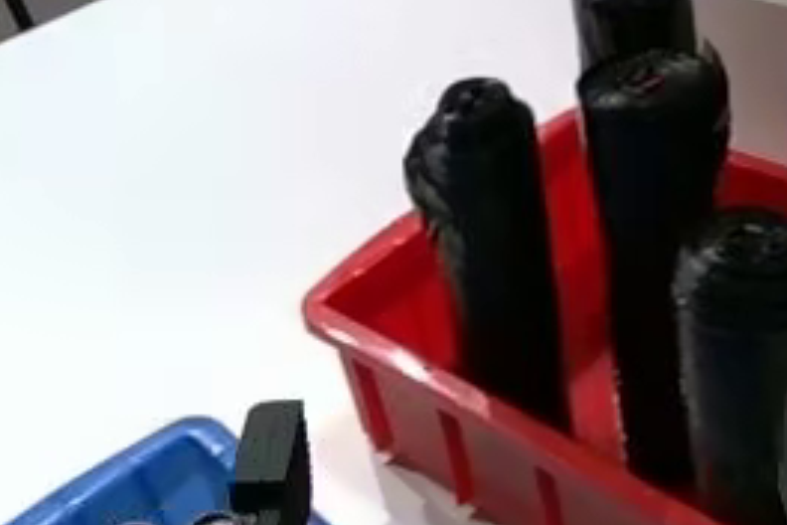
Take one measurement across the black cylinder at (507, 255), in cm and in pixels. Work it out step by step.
True span ~ 3.8 cm
Edge pixels: (439, 265), (551, 250)
Span in the image = sqrt((551 - 439)**2 + (265 - 250)**2) = 113 px
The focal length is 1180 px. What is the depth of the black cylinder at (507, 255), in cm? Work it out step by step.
Distance from the camera = focal length * true span / span in the image = 1180 * 3.8 / 113 = 39.7 cm
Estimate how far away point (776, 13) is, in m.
0.51
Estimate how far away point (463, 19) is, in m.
0.84
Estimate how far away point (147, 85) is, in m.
0.83
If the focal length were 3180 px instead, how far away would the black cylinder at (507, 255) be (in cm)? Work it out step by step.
Distance from the camera = focal length * true span / span in the image = 3180 * 3.8 / 113 = 106.9 cm
